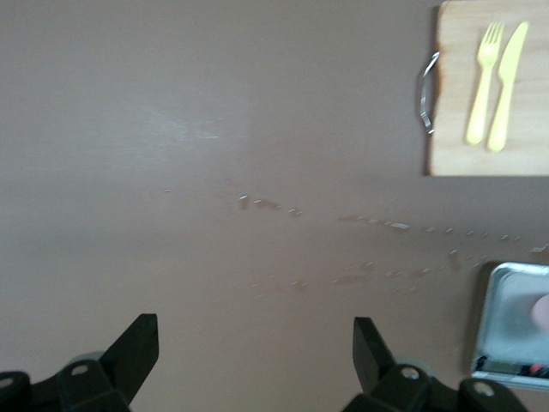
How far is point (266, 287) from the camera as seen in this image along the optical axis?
1.814 feet

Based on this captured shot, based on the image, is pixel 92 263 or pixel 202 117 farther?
pixel 92 263

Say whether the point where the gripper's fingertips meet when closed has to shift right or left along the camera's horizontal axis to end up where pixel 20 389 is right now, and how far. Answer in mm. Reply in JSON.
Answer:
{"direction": "left", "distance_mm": 64}

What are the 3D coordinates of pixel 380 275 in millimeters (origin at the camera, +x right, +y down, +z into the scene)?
(167, 106, 538)

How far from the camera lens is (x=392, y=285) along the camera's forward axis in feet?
1.77

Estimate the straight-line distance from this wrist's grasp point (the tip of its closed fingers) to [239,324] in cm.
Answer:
42.8

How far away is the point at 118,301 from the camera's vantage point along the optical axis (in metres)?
0.57

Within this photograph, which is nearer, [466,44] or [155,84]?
[466,44]

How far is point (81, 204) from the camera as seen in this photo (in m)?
0.55

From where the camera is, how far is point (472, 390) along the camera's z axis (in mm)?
95

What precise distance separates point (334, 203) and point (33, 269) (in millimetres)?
528

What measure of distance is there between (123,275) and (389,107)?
0.51 metres

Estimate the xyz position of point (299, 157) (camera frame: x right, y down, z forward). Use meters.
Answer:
(0.035, -0.080, 0.513)

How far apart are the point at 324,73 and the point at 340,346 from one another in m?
0.44

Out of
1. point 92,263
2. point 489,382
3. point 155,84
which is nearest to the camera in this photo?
point 489,382

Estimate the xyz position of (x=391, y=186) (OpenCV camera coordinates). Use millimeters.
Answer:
(176, -35, 512)

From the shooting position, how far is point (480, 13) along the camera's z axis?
448mm

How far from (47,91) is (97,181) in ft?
0.52

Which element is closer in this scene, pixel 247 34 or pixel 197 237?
pixel 247 34

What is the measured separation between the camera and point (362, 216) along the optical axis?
52.3 cm

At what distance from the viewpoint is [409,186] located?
51.0cm

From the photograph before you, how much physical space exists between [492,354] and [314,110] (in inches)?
18.42

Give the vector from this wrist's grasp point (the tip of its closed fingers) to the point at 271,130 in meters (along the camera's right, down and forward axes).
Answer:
(0.002, -0.183, 0.344)

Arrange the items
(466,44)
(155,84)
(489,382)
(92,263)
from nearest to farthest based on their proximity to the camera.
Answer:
(489,382) → (466,44) → (155,84) → (92,263)

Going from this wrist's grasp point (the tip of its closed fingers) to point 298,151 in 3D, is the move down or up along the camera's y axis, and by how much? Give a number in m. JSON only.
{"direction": "up", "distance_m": 0.152}

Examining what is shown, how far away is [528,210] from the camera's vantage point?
0.51m

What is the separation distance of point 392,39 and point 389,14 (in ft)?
0.12
